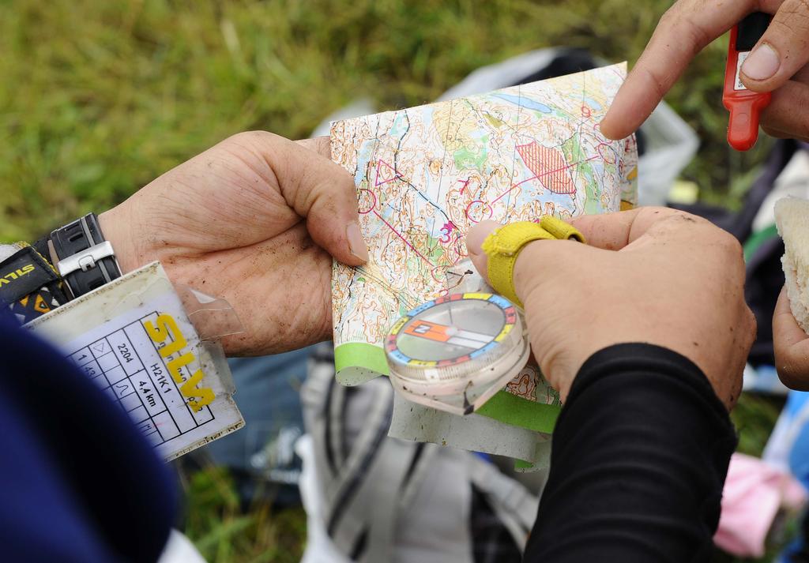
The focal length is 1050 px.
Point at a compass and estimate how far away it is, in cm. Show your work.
Location: (457, 350)
Edges: (390, 373), (524, 329)
Size in the image = sqrt((524 - 390)^2 + (373 - 329)^2) = 141 px
Real size: about 5.2 cm
Distance from the camera = focal length * real size / size in the image = 1050 * 5.2 / 141 = 38.7 cm
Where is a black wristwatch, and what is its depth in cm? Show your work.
Location: (82, 256)
Edges: (71, 223), (95, 288)
Size in the image = sqrt((95 - 71)^2 + (288 - 223)^2) = 69 px
Real size: about 3.0 cm
Distance from the camera = focal length * real size / size in the image = 1050 * 3.0 / 69 = 45.7 cm
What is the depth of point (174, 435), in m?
0.43
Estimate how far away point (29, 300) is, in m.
0.43
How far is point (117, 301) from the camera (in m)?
0.42
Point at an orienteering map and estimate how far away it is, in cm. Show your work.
Location: (464, 192)
Edges: (333, 298), (625, 70)
Size in the image = sqrt((625 - 333)^2 + (298 - 70)^2) = 370 px
Real size: about 16.4 cm
Distance from the camera = focal length * real size / size in the image = 1050 * 16.4 / 370 = 46.5 cm
